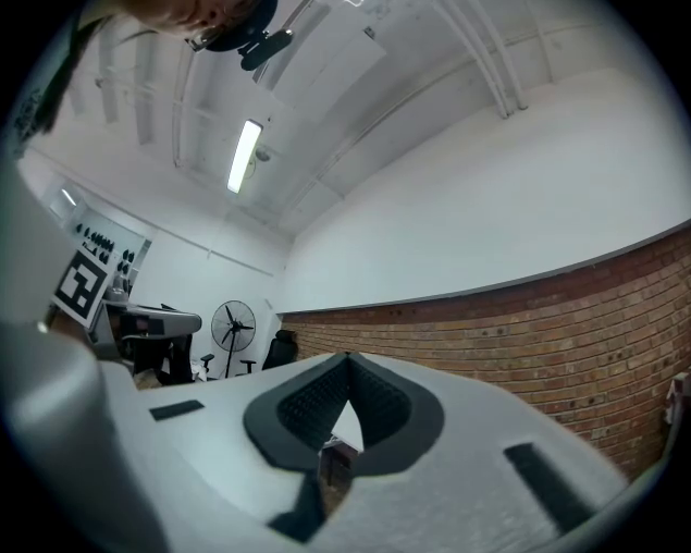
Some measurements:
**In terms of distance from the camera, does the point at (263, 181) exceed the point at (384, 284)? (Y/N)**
Y

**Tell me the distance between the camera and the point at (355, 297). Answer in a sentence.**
The z-distance from the camera to the point at (355, 297) is 1.39 m.

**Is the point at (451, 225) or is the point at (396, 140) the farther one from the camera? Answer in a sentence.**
Between the point at (451, 225) and the point at (396, 140), the greater distance from the camera belongs to the point at (396, 140).

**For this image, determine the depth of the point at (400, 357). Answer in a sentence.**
Seen from the camera, the point at (400, 357) lies at a depth of 1.03 m.

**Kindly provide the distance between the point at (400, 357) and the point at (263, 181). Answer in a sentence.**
The 3D distance between the point at (400, 357) and the point at (263, 181) comes to 2.88 m.

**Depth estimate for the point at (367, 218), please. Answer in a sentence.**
The distance between the lens and the point at (367, 218) is 1.66 m.

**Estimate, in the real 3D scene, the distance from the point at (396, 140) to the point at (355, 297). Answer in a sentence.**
The point at (396, 140) and the point at (355, 297) sit about 1.70 m from each other.

